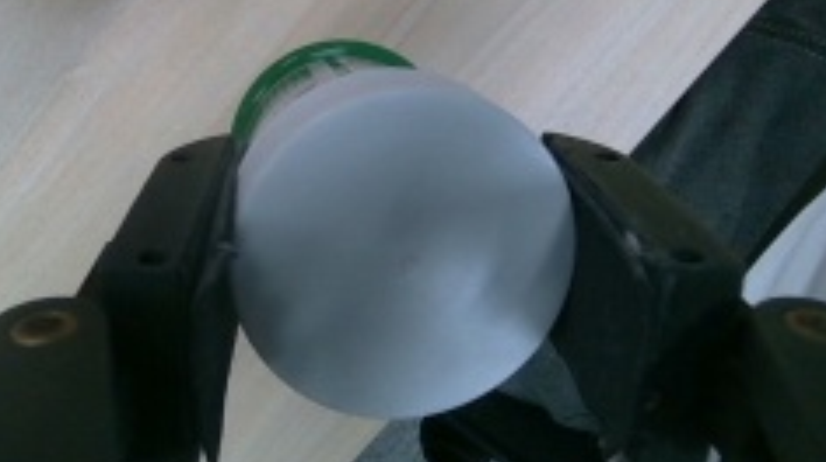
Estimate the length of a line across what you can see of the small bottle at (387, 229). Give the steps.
Physical span ≈ 4.0 cm
Opposite edges: (237, 226), (573, 234)
Apparent span = sqrt((573 - 237)^2 + (234 - 226)^2) = 336 px
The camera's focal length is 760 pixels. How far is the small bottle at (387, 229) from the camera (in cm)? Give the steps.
Depth = focal length * physical span / apparent span = 760 * 4.0 / 336 = 9.0 cm
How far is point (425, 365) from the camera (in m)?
0.091
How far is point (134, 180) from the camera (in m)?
0.217
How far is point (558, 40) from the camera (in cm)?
23.0
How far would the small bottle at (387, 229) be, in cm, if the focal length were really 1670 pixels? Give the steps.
Depth = focal length * physical span / apparent span = 1670 * 4.0 / 336 = 19.9 cm
